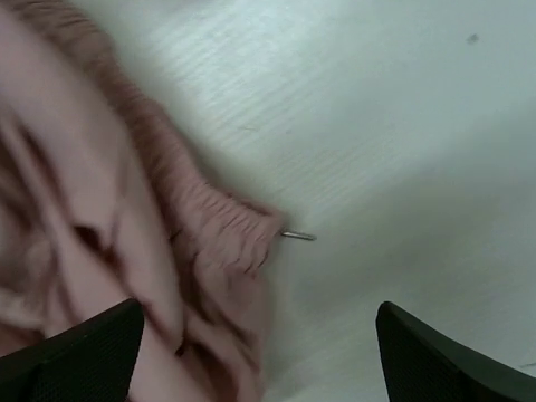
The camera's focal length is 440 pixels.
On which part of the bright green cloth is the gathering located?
The cloth is pink rather than bright green, and the gathering runs along its edge.
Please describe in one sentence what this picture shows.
A bunched pink fabric item with a gathered, elasticated edge lies on a pale surface, with a thin metallic object protruding from the edge and two dark gripper fingers visible at the bottom.
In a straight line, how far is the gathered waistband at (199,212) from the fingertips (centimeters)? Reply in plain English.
About 6.6 cm.
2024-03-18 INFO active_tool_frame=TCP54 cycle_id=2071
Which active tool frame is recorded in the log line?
TCP54
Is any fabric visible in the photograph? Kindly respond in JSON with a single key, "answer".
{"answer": "yes"}
